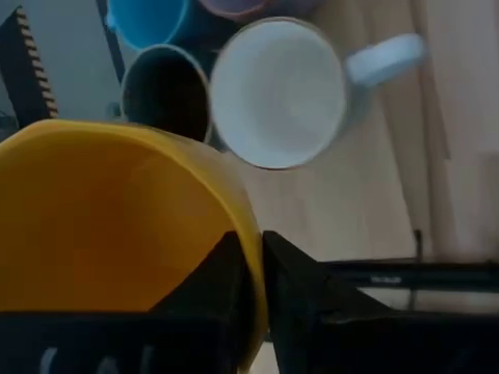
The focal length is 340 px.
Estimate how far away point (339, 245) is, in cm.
33.8
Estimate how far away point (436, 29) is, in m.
0.28
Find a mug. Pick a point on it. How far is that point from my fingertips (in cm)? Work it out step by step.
Where the fingertips would meet: pixel (257, 249), depth ≈ 11.0 cm
Mug: pixel (261, 113), depth ≈ 21.7 cm
Ahead = object depth - fingertip depth = 21.7 - 11.0 = 10.7 cm
Right of the fingertips ≈ 1.3 cm
Down from the fingertips ≈ -6.9 cm
Distance = sqrt(ahead^2 + right^2 + down^2) = sqrt(10.7^2 + 1.3^2 + (-6.9)^2) = 12.8 cm
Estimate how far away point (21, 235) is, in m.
0.12
